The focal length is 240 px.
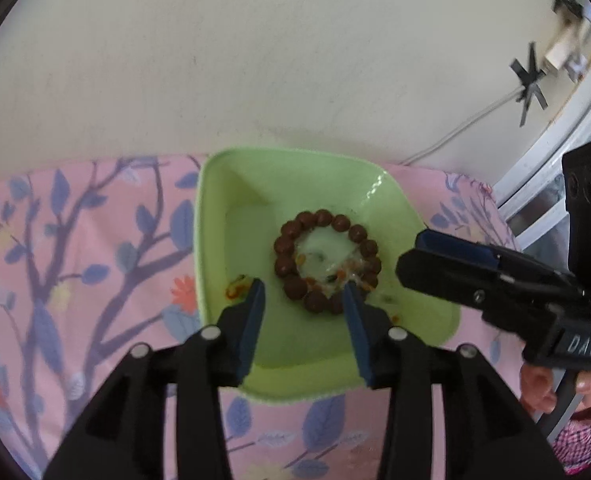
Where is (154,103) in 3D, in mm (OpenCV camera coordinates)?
(-115, -109, 150)

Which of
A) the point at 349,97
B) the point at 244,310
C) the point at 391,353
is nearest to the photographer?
the point at 391,353

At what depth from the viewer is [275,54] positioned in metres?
0.146

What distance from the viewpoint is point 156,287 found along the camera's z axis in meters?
0.148

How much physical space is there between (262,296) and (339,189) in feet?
0.477

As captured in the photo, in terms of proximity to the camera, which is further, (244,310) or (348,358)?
(348,358)

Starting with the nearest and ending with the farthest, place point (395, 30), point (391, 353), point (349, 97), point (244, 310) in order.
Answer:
point (391, 353) < point (244, 310) < point (395, 30) < point (349, 97)

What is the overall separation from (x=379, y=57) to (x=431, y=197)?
0.221m

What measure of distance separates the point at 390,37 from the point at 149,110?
0.697 feet

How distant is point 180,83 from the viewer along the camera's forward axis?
0.144 metres

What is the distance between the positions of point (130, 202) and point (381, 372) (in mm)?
212

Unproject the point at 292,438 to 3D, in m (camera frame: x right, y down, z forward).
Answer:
(-0.003, 0.128, 0.118)

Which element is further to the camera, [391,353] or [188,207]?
[188,207]

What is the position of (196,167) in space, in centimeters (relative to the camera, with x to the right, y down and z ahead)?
(-9.5, -6.8, 21.1)

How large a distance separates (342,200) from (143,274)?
0.613ft

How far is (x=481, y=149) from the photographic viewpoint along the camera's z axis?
1.033 ft

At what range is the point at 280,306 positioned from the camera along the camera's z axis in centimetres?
16.6

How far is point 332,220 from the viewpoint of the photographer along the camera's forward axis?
213 millimetres

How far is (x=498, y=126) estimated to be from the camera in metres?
0.265

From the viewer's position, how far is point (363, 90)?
0.193 m

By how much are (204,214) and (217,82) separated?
109 mm

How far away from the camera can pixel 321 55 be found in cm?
15.4

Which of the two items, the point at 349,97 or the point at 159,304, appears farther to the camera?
the point at 349,97
